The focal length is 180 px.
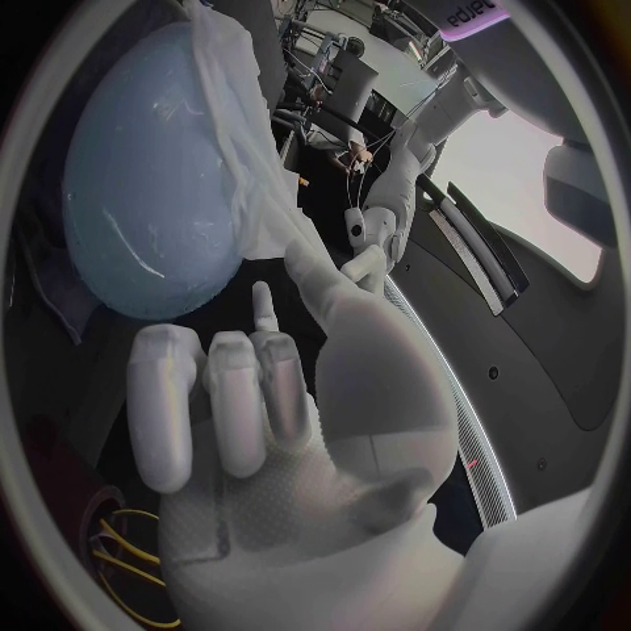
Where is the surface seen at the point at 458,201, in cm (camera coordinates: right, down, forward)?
(48.2, -29.7, 41.2)

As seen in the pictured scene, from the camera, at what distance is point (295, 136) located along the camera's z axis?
112.2cm

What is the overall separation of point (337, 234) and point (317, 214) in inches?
13.74

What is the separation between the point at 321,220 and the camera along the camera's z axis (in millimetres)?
2210

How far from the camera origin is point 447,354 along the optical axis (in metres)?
1.19

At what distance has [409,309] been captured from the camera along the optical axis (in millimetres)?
1662

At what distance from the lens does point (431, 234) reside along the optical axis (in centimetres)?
153.0

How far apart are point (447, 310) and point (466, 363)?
406 mm

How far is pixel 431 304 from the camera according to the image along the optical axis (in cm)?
143.3

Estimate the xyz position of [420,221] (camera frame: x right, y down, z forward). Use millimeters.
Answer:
(1268, -869, 1707)

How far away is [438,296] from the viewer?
1377 mm

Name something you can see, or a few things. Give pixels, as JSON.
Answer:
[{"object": "mask", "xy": [242, 158]}, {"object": "balloon", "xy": [137, 184]}]

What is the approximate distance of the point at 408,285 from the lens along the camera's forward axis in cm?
175.5

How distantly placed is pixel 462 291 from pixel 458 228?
3.519 ft
